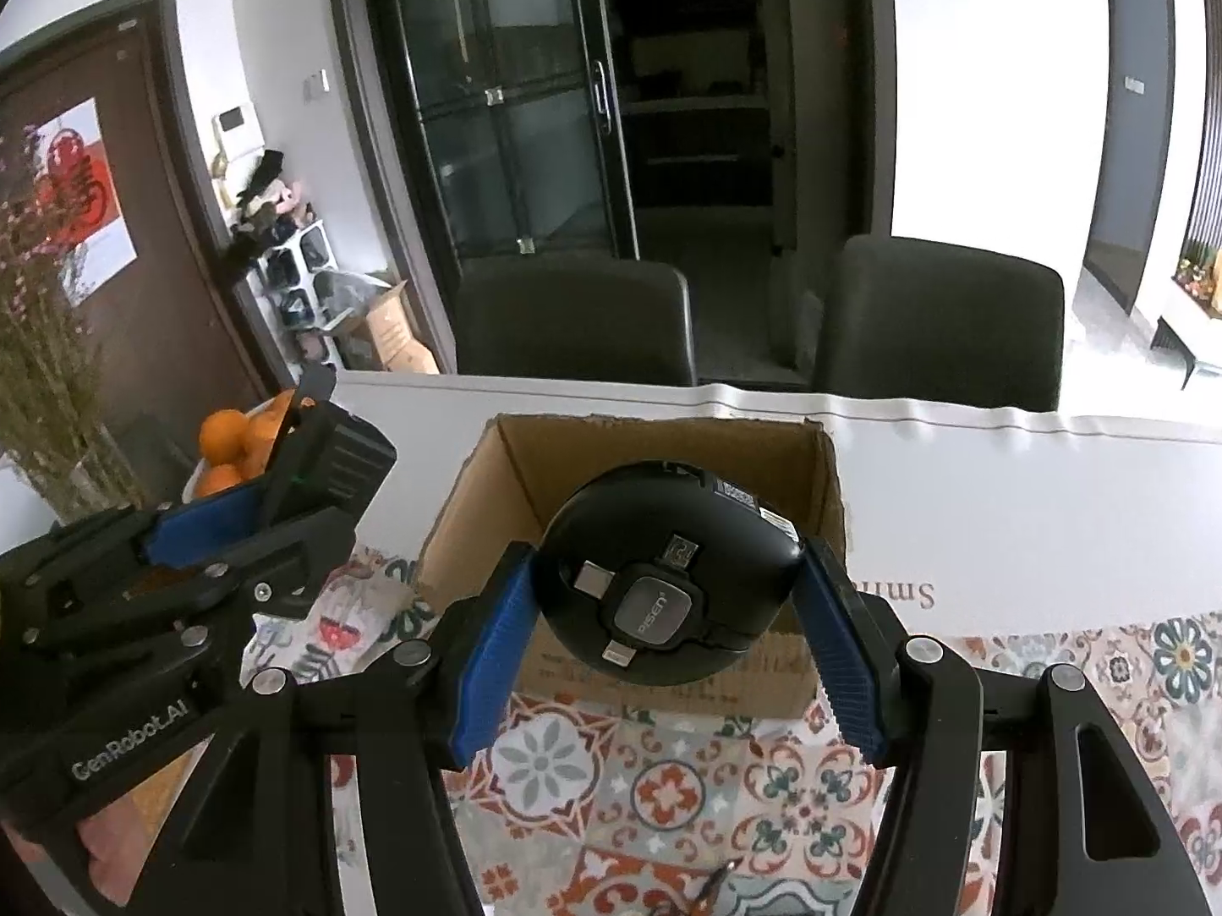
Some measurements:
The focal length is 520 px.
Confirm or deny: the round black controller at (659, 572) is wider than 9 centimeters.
Nope
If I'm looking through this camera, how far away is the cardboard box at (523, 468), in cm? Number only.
39.6
